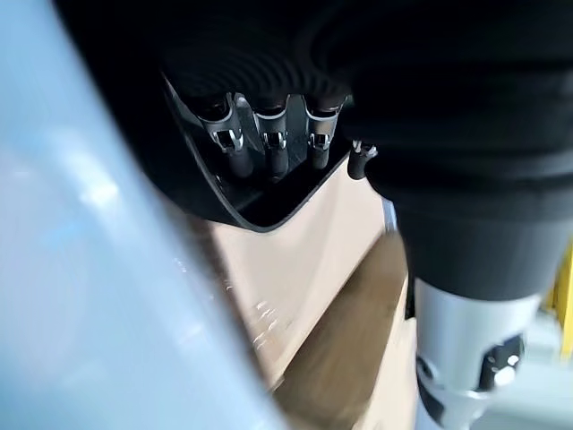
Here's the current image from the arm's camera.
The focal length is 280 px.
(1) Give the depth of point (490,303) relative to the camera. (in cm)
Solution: Point (490,303) sits about 6.5 centimetres away.
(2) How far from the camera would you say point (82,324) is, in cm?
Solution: It's about 9.5 centimetres away.
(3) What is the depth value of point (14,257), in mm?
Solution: It's 78 millimetres away.
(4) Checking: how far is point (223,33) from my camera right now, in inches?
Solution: The depth is 2.4 inches.
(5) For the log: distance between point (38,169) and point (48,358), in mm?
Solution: About 58 millimetres.
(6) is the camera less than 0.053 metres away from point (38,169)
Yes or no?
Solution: No
